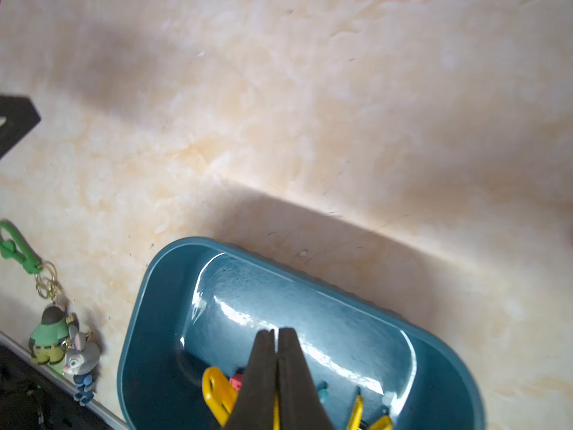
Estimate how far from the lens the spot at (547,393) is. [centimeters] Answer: 20.0cm
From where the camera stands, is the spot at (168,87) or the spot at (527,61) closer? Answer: the spot at (527,61)
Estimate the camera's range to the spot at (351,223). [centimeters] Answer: 22.6cm
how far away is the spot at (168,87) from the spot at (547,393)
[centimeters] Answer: 42.8cm
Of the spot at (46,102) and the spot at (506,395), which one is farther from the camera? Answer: the spot at (46,102)
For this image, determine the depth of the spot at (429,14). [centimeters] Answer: 21.7cm
